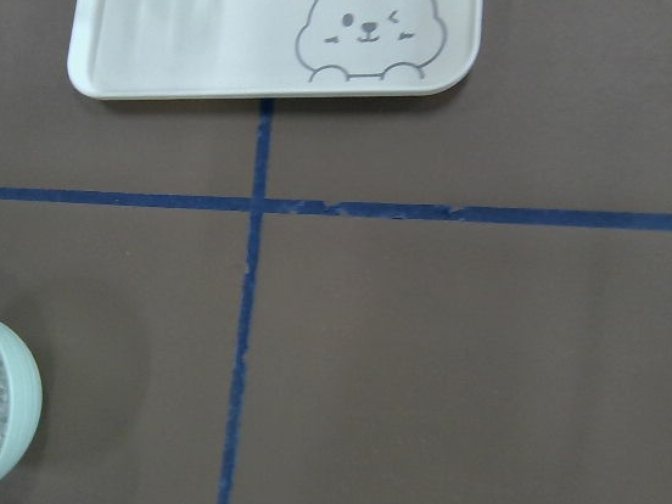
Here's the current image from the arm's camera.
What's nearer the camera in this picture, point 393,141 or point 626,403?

point 626,403

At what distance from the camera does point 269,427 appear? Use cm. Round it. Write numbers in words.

thirty-six centimetres

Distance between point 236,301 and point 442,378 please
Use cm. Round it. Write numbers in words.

fourteen centimetres

